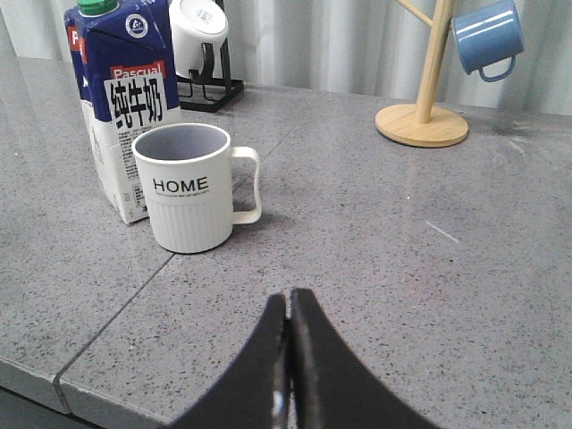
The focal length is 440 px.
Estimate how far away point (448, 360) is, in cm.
30.4
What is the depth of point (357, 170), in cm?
53.5
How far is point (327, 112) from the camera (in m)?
0.70
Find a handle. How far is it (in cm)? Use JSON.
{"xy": [241, 218], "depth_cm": 42.1}
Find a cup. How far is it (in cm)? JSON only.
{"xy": [206, 214], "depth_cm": 38.0}
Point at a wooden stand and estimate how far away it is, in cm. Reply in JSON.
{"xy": [422, 124], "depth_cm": 61.9}
